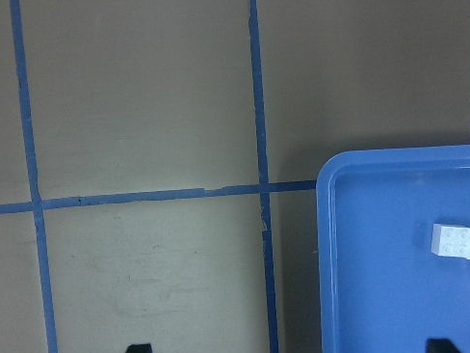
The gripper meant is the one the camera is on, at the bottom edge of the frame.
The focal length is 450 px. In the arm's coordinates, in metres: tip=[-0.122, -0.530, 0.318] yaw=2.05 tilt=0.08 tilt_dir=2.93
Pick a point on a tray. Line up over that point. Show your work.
Tray: at (393, 295)
Going straight down, the gripper lands at: (249, 230)
Offset right in the image ~ 0.158 m
Offset up in the image ~ -0.078 m
Image right, in the arm's axes = (cos(yaw), sin(yaw)) = (cos(2.05), sin(2.05)) = (-0.461, 0.887)
Image up, in the arm's axes = (-sin(yaw), cos(yaw)) = (-0.887, -0.461)
Move = offset right * image right + offset up * image up = 0.158 * (-0.461, 0.887) + (-0.078) * (-0.887, -0.461) = (-0.004, 0.176) m
Target = tip + move = (-0.122, -0.530) + (-0.004, 0.176) = (-0.126, -0.354) m
Distance to move = sqrt((-0.004)**2 + 0.176**2) = 0.176 m
Lined up before moving (within 0.02 m)? 0.176 >= 0.02, so no
